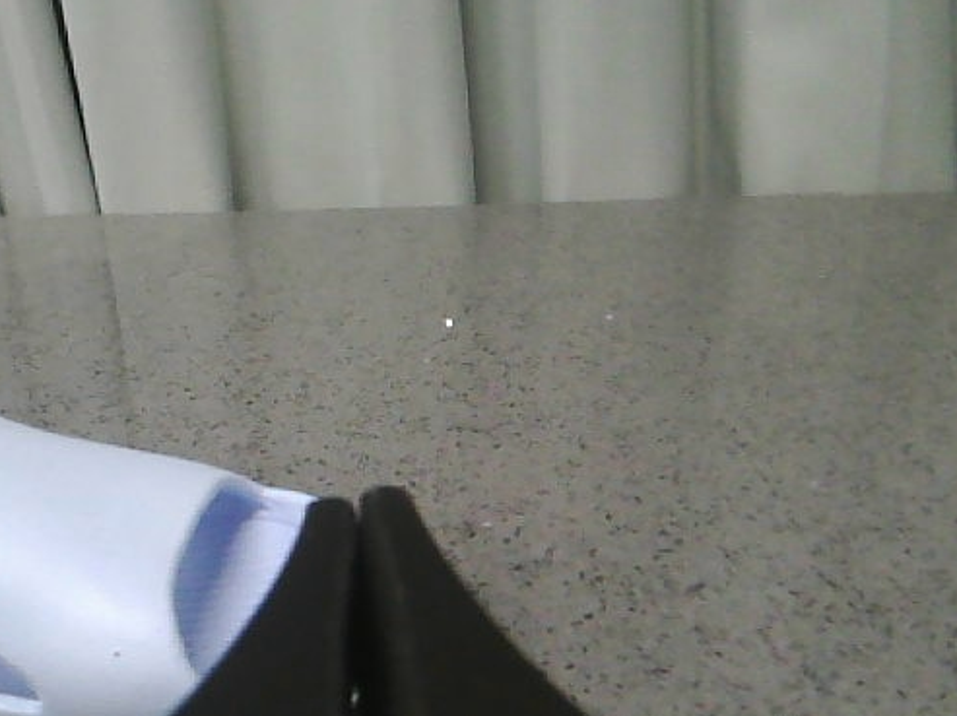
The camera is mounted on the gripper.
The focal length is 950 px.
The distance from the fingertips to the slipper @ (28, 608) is 4.6 inches.
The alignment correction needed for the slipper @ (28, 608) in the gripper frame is 2.8 inches left and 2.4 inches down.
